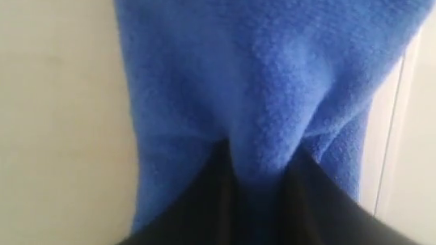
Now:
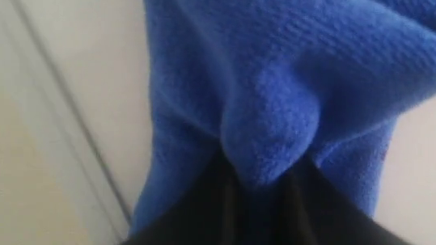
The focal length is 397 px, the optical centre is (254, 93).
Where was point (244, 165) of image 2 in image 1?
moved
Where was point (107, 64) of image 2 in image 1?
hidden
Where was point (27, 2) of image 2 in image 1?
hidden
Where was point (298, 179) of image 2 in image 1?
on the gripper
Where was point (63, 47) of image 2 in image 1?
hidden
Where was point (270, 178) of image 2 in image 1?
moved
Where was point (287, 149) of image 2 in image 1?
moved
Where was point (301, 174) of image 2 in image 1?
on the gripper
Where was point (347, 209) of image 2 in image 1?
on the gripper
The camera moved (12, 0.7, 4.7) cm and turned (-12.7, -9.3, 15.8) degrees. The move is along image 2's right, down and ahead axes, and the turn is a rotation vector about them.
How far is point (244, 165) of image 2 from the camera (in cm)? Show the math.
In image 1: it moved, so can't triangulate
Depth: about 9.8 cm
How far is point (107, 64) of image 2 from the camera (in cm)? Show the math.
In image 1: hidden, so can't triangulate
Depth: about 13.1 cm
